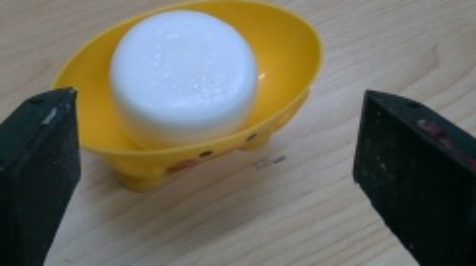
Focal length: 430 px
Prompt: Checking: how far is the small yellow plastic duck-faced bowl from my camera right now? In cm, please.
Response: 21.5cm

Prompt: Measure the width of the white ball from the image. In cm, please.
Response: 6.0cm

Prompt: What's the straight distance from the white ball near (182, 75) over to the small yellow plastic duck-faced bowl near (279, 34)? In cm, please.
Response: 6.5cm

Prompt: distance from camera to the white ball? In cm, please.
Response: 17.8cm

